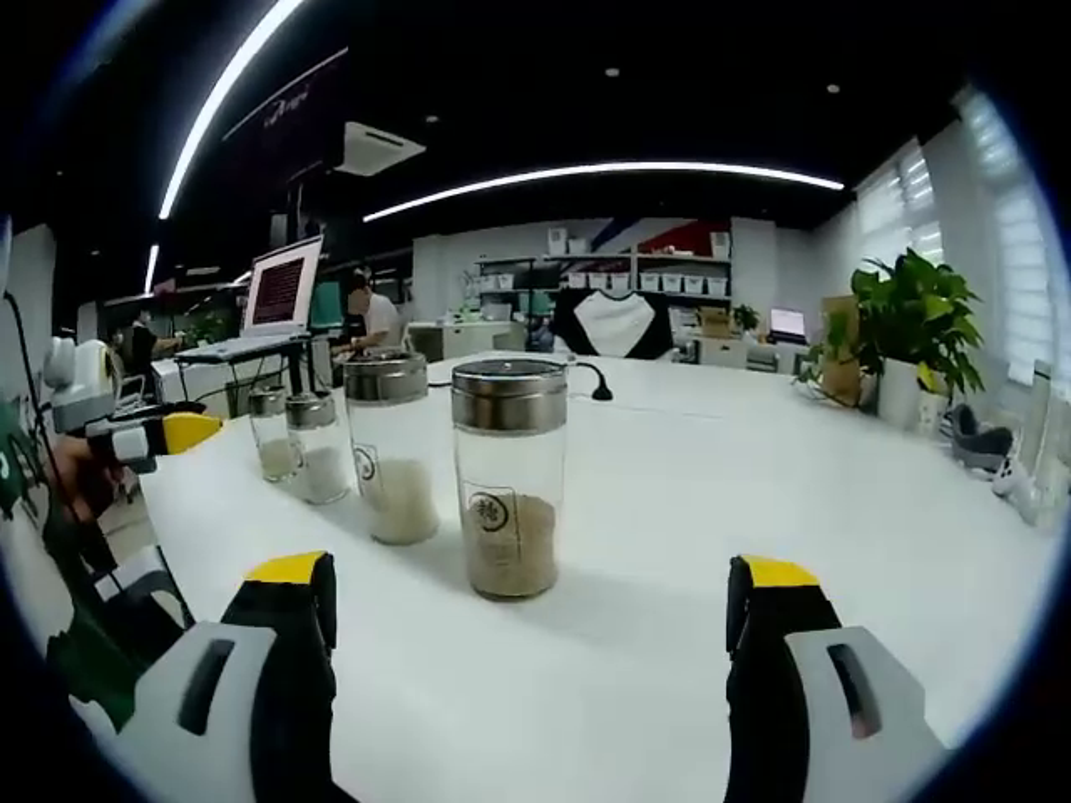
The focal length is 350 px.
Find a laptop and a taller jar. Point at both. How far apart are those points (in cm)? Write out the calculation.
Laptop: pixel (285, 275), depth ≈ 69.4 cm
Taller jar: pixel (507, 400), depth ≈ 14.1 cm
Difference in the image plane ≈ 69.6 cm
Depth difference = 69.4 − 14.1 = 55.3 cm
Total distance = √(difference in the image plane² + depth difference²) = √(69.6² + 55.3²) = 88.9 cm
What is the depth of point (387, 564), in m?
0.189
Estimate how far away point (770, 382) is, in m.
0.797
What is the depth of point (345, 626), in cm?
13.5
